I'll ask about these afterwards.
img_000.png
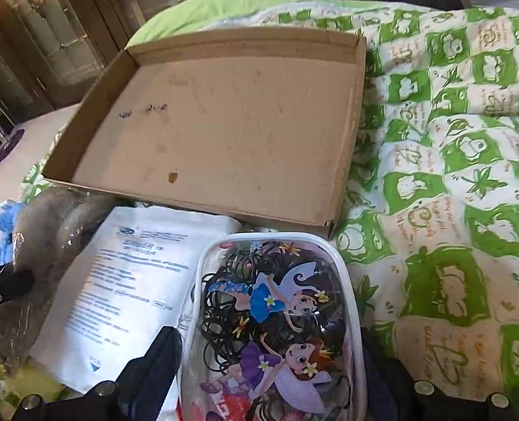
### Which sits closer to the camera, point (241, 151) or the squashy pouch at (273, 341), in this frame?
the squashy pouch at (273, 341)

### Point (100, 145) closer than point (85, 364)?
no

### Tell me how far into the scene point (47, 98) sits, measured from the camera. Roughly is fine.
approximately 137 centimetres

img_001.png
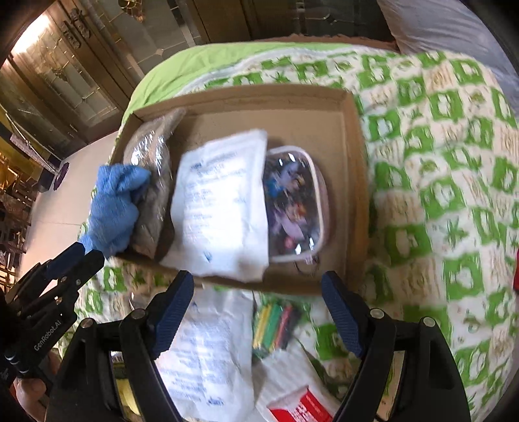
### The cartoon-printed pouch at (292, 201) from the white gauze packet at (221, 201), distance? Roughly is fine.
approximately 6 centimetres

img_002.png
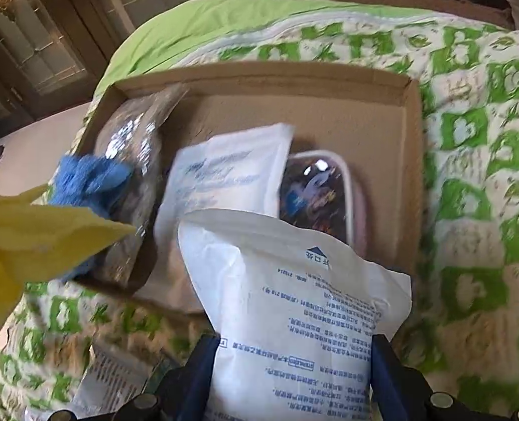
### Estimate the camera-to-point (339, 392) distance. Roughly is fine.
approximately 9 centimetres

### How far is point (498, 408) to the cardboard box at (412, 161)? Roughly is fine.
approximately 16 centimetres

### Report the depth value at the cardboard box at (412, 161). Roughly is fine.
approximately 19 centimetres

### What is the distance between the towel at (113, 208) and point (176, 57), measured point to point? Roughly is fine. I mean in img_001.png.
approximately 26 centimetres

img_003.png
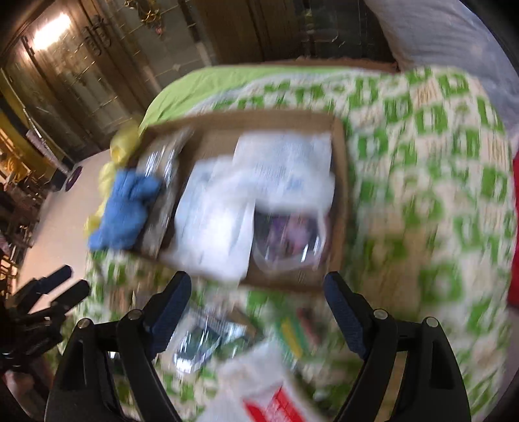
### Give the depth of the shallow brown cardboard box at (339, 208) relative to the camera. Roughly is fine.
approximately 17 centimetres

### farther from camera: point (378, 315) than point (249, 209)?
no

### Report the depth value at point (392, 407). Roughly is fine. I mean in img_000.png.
approximately 6 centimetres

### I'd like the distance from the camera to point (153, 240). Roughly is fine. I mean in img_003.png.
approximately 21 centimetres

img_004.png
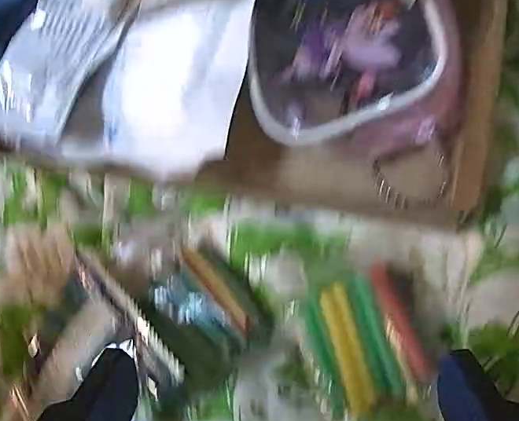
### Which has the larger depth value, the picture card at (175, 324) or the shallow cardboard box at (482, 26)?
the picture card

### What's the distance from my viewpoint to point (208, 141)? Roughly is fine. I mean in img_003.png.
approximately 26 centimetres

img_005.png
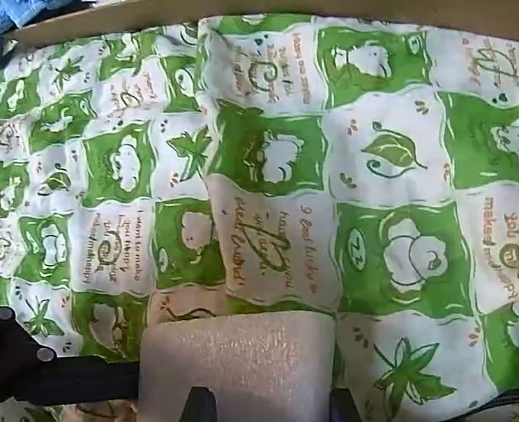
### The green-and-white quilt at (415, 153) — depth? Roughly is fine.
approximately 13 centimetres

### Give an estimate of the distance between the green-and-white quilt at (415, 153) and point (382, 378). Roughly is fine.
approximately 7 centimetres

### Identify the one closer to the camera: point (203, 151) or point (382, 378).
point (382, 378)

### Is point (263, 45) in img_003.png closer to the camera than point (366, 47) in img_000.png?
no

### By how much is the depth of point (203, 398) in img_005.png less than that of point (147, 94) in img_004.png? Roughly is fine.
7 centimetres

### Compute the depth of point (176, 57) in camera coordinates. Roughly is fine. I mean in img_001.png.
approximately 23 centimetres

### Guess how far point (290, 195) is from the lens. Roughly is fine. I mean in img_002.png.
approximately 20 centimetres

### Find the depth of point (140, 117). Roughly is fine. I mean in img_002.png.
approximately 26 centimetres

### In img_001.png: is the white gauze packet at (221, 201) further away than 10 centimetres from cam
yes

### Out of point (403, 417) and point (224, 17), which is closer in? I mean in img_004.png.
point (403, 417)

